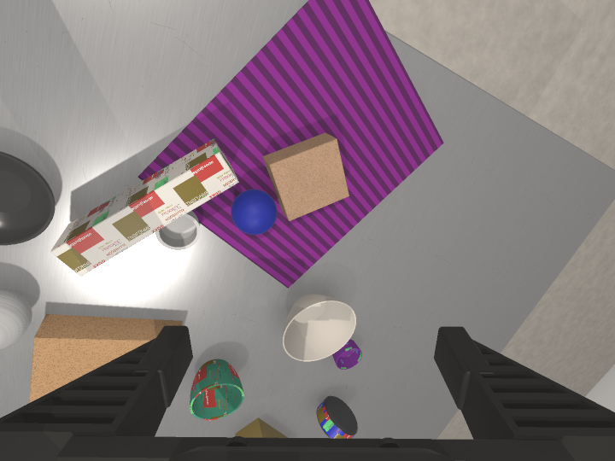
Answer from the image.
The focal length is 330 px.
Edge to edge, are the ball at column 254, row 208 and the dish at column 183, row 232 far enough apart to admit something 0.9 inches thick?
yes
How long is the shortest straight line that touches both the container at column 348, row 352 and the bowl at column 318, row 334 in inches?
2.5 inches
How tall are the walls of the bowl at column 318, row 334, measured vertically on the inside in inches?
2.2 inches
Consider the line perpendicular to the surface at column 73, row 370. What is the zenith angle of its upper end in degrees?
0 deg
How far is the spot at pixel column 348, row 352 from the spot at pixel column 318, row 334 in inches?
4.7 inches
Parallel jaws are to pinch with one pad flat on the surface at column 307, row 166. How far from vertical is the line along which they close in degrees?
0 deg
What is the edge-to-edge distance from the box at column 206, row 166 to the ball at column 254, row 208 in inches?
1.1 inches
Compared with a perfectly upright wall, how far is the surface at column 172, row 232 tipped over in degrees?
89 deg
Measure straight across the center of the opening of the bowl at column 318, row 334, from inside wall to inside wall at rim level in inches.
4.6 inches
